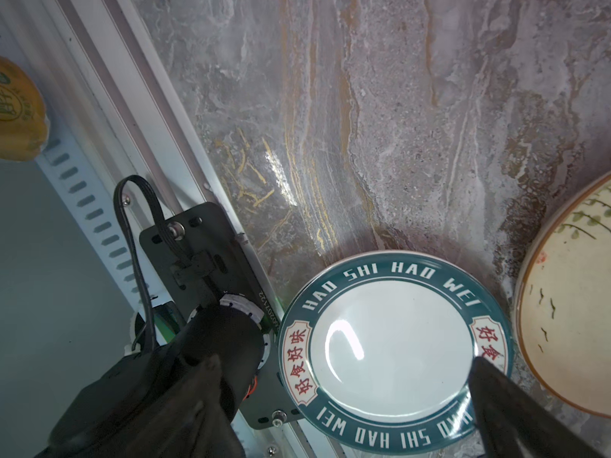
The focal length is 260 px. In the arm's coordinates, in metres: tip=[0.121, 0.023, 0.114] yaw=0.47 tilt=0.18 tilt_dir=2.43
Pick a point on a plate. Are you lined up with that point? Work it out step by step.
Plate: at (388, 325)
Where the gripper would land: (350, 262)
Offset right in the picture ≈ 0.032 m
Offset up in the picture ≈ -0.059 m
Picture right, in the arm's axes = (cos(yaw), sin(yaw)) = (cos(0.47), sin(0.47)) = (0.892, 0.453)
Picture up, in the arm's axes = (-sin(yaw), cos(yaw)) = (-0.453, 0.892)
Move = offset right * picture right + offset up * picture up = 0.032 * (0.892, 0.453) + (-0.059) * (-0.453, 0.892) = (0.055, -0.038) m
New position = tip + move = (0.121, 0.023) + (0.055, -0.038) = (0.176, -0.015) m
Distance to move = sqrt(0.055^2 + (-0.038)^2) = 0.067 m
Lined up (within 0.02 m)? 0.067 >= 0.02, so no
